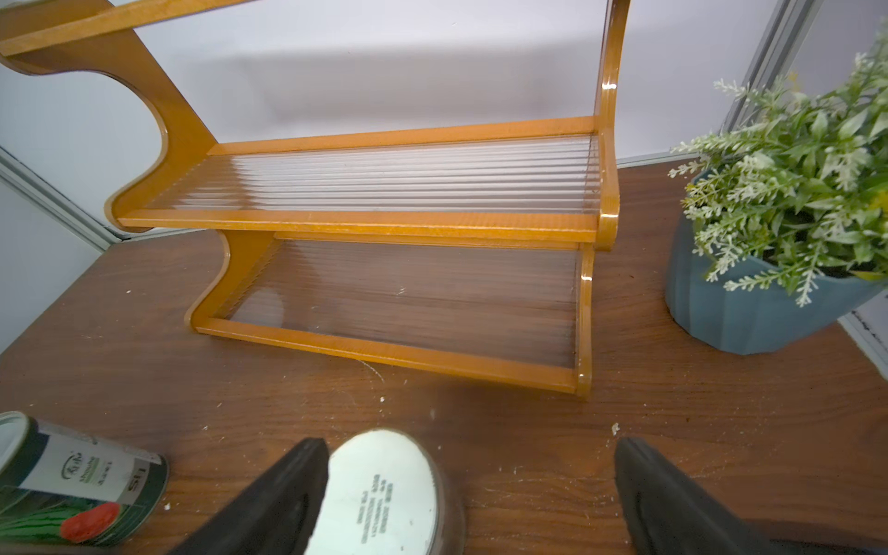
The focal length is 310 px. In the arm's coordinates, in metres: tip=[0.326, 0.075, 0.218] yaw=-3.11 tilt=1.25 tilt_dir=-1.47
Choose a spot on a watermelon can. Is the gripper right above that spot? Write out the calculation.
Watermelon can: at (103, 494)
Where the gripper would land: (510, 547)
Gap right in the image ≈ -0.335 m
Gap up in the image ≈ 0.032 m
Image right, in the arm's axes = (cos(yaw), sin(yaw)) = (cos(-3.11), sin(-3.11)) = (-1.000, -0.032)
Image up, in the arm's axes = (-sin(yaw), cos(yaw)) = (0.032, -1.000)
Move = gap right × image right + gap up × image up = -0.335 × (-1.000, -0.032) + 0.032 × (0.032, -1.000) = (0.336, -0.021) m
Target = tip + move = (0.326, 0.075) + (0.336, -0.021) = (0.662, 0.054) m
Distance to move = √(0.336² + (-0.021)²) = 0.337 m
Lined up (within 0.02 m)? 0.337 ≥ 0.02, so no
